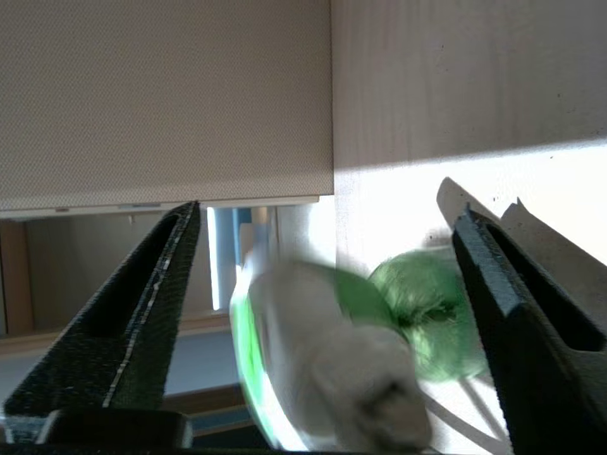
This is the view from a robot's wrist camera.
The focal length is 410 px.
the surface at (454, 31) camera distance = 14.9 cm
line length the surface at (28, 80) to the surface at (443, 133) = 19.5 cm
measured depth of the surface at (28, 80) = 19.8 cm
